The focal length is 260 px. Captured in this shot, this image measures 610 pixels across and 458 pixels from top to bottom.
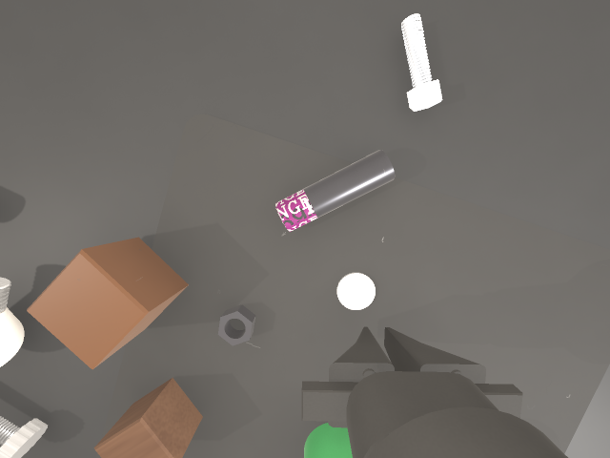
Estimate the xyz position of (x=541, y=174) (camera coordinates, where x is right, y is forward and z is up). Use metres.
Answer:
(0.138, 0.151, 0.032)

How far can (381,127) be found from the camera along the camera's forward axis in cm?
15.1

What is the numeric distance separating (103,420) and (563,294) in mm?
308

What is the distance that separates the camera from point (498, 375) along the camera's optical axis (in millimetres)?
164

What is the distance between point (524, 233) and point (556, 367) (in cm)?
8.9

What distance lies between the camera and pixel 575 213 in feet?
0.502

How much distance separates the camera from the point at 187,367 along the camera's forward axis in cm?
16.9

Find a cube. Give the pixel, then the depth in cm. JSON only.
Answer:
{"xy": [153, 426], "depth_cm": 14.1}

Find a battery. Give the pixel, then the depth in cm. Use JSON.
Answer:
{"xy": [335, 190], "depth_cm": 13.6}

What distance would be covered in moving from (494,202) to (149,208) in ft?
0.682

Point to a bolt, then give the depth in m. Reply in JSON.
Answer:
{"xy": [419, 66], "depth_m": 0.136}

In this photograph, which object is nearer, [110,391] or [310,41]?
[310,41]

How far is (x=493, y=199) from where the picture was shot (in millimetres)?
153

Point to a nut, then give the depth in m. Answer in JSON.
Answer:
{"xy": [231, 331], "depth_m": 0.161}

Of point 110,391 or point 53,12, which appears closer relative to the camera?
point 53,12

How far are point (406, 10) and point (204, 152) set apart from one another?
0.454ft

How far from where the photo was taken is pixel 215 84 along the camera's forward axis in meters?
0.150

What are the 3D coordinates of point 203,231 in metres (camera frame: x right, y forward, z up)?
(-0.062, 0.159, -0.001)

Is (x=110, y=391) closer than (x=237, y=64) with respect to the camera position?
No

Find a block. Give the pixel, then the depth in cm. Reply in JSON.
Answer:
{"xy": [107, 298], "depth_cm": 12.1}

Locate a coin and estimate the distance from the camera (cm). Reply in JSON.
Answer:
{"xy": [355, 291], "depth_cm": 15.9}

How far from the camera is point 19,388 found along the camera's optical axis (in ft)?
0.574

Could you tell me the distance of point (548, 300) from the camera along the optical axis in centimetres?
15.8
